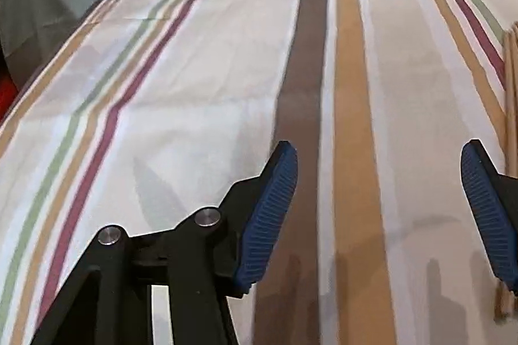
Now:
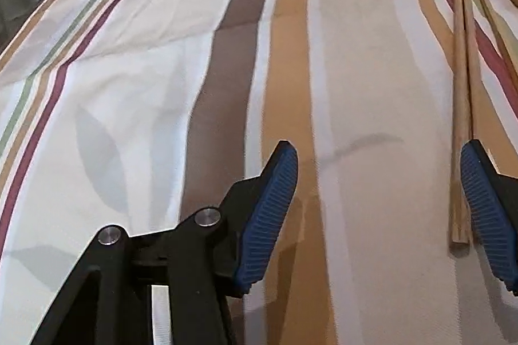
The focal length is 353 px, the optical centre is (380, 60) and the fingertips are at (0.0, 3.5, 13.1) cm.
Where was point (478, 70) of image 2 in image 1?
out of view
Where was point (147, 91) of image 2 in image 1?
[211, 153]
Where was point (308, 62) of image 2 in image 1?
[372, 143]
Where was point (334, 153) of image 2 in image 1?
[400, 234]
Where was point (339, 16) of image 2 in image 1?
[398, 90]
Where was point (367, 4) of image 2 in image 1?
[424, 77]
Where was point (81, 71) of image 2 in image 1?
[135, 118]
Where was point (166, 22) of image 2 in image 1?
[223, 75]
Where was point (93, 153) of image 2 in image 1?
[156, 210]
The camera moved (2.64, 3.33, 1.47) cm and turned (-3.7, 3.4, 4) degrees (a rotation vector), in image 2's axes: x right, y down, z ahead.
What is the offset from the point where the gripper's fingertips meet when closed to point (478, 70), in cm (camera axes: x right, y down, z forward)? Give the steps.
Match in image 1: out of view, so can't triangulate
Depth by eye ≈ 19.1 cm
Right of the camera ≈ 5.5 cm
Down from the camera ≈ 0.5 cm
Offset = (right, down, depth) − fingertips = (5.5, 0.5, 19.1) − (0.0, 3.5, 13.1) = (5.5, -3.0, 6.0) cm
Between the fingers? no
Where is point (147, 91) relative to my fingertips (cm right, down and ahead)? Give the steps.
Match in image 1: (211, 153)
Lens distortion: too large to triangulate
Depth by eye ≈ 17.3 cm
Right of the camera ≈ -13.6 cm
Down from the camera ≈ 1.8 cm
Offset = (right, down, depth) − fingertips = (-13.6, 1.8, 17.3) − (0.0, 3.5, 13.1) = (-13.6, -1.7, 4.2) cm
Between the fingers? no
